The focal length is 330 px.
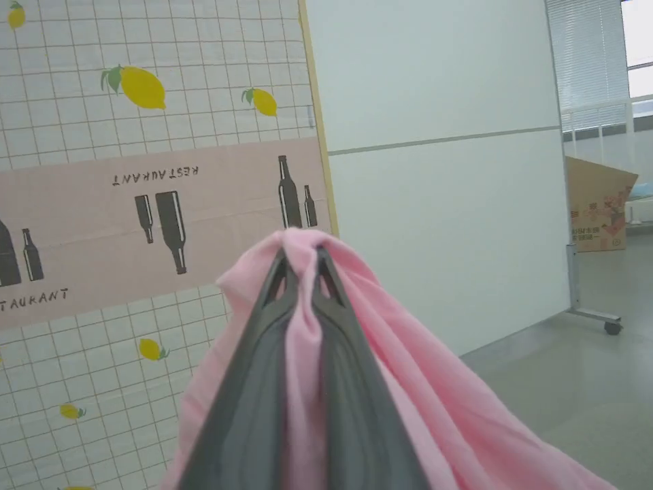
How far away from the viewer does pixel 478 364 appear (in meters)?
1.38

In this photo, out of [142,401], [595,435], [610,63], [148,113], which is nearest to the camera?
[595,435]

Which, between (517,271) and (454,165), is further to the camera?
(517,271)

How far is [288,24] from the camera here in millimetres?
735

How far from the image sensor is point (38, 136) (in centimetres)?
55.0

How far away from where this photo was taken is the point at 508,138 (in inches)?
51.49

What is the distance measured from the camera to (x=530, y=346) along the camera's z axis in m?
1.48

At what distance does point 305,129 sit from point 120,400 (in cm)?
73.8

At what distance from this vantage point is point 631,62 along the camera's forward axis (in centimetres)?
259.7

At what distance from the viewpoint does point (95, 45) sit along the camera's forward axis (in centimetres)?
57.5

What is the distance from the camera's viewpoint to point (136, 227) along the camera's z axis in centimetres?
64.5

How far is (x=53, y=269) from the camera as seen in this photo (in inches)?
23.10

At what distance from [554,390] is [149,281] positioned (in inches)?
52.13

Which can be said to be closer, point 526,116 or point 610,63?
point 526,116

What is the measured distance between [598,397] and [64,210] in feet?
5.11

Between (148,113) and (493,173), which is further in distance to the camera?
(493,173)

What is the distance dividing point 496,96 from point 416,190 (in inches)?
19.14

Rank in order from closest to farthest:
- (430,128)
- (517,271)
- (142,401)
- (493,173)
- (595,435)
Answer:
1. (595,435)
2. (142,401)
3. (430,128)
4. (493,173)
5. (517,271)

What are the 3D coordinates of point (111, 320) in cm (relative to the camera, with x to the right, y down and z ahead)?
(-44.7, 15.8, 64.3)

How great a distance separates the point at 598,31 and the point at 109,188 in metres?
3.49

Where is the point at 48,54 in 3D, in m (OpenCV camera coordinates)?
(-0.527, -0.364, 0.541)

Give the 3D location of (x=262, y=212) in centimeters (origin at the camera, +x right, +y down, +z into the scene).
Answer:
(-15.1, -7.8, 76.1)

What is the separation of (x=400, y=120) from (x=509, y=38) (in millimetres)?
584
